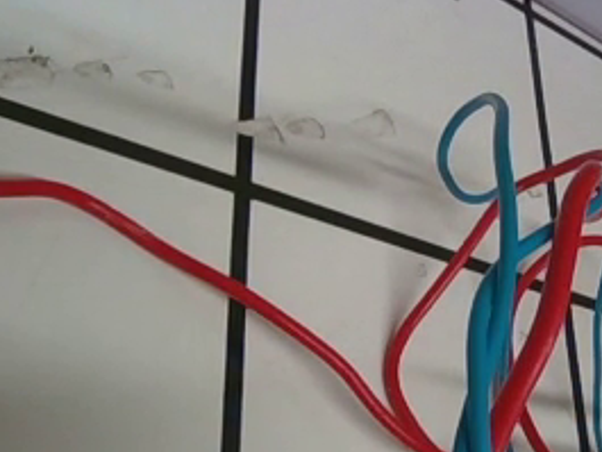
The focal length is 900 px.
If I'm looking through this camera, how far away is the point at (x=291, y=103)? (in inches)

8.2 inches.

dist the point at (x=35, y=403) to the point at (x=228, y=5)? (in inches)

4.0 inches.

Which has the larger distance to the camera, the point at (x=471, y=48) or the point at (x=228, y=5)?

The point at (x=471, y=48).

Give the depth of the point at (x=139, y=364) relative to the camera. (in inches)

6.4 inches.

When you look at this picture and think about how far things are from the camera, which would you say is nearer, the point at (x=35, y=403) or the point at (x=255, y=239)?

The point at (x=35, y=403).

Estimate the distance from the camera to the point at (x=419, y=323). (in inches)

7.9 inches.

